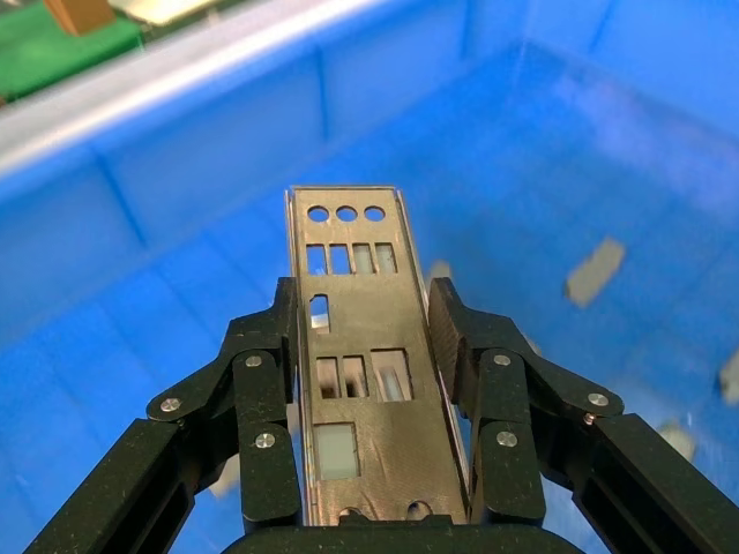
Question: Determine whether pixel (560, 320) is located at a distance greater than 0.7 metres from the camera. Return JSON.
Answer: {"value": false}

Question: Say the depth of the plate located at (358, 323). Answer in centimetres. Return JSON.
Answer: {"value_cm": 17.0}

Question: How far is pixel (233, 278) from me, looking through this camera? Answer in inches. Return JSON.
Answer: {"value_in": 12.6}

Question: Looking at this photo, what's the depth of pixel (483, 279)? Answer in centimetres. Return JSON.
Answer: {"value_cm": 33.0}

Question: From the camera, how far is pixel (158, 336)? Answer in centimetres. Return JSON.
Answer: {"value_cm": 29.2}

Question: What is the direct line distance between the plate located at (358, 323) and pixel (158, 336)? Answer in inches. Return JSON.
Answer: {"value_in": 6.9}

